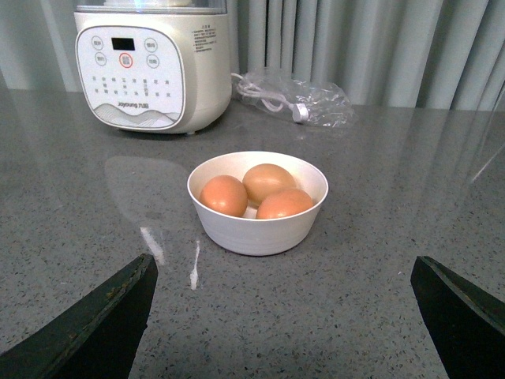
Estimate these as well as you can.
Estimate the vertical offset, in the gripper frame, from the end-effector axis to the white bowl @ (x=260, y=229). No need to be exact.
6 cm down
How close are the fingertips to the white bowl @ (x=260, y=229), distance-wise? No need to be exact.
approx 12 cm
